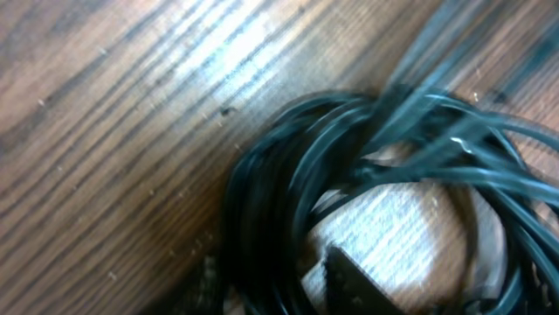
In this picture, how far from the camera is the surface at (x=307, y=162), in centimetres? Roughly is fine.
It's 9 cm away.
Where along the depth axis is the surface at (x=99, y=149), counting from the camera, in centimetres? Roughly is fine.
Roughly 9 cm from the viewpoint.
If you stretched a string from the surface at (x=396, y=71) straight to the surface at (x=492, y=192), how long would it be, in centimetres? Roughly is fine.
About 6 cm apart.
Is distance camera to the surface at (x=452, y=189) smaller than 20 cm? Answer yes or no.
yes
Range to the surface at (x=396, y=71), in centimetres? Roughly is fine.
It's roughly 10 cm from the lens.
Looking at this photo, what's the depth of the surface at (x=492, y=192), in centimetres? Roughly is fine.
10 cm, roughly.
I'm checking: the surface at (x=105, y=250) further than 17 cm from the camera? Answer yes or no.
no
